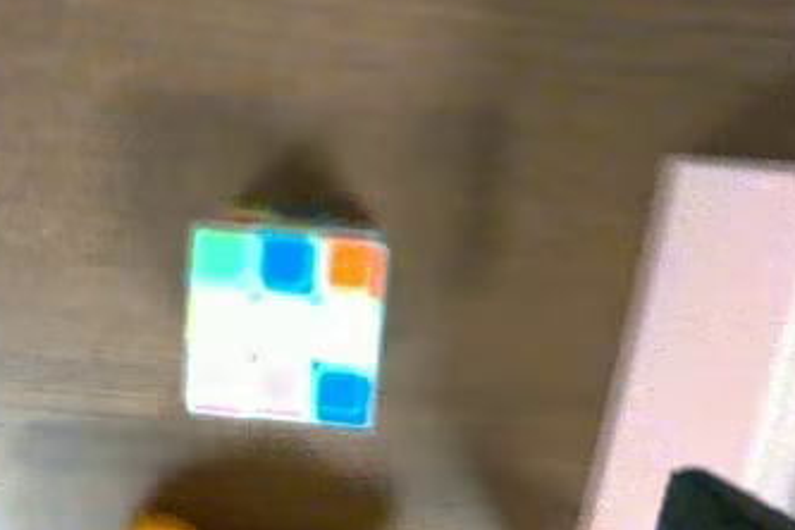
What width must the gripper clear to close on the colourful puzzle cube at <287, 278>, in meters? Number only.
0.056
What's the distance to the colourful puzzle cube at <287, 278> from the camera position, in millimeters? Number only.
224
